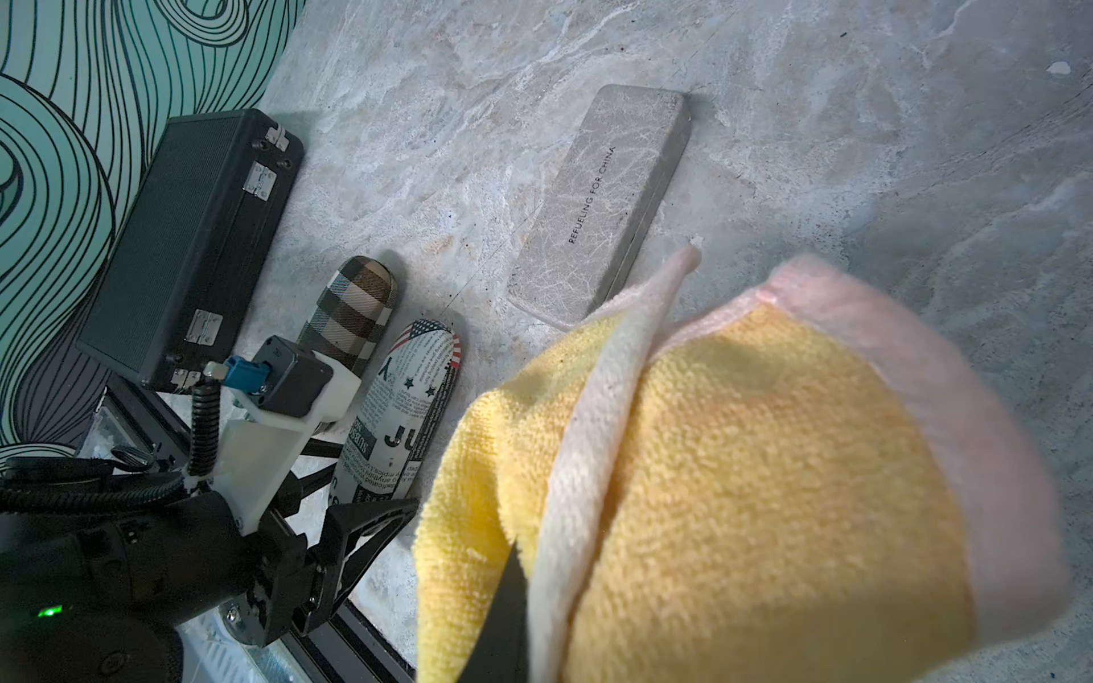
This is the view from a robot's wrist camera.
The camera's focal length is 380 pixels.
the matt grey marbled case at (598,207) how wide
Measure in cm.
roughly 7.4 cm

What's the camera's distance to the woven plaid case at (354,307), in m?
roughly 0.327 m

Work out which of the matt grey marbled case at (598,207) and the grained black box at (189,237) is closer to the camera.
the matt grey marbled case

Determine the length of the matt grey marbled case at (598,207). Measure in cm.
roughly 16.5 cm

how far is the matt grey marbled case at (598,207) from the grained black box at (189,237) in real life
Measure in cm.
roughly 45.0 cm

